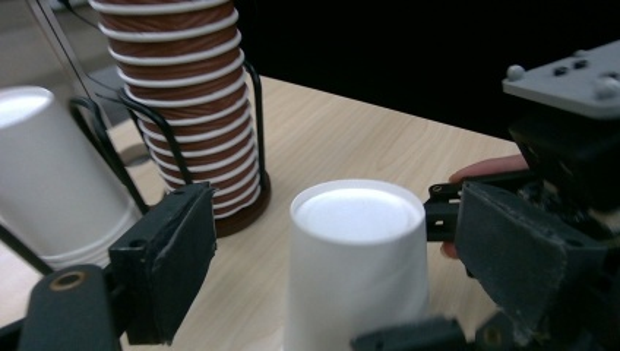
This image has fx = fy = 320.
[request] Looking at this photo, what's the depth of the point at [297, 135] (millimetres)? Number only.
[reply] 400
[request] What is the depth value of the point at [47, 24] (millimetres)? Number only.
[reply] 1191
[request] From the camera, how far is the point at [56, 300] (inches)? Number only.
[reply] 2.2
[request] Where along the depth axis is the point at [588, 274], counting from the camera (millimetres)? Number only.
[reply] 61
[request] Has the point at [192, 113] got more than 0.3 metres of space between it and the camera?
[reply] no
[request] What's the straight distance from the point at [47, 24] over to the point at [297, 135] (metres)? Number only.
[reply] 1.361
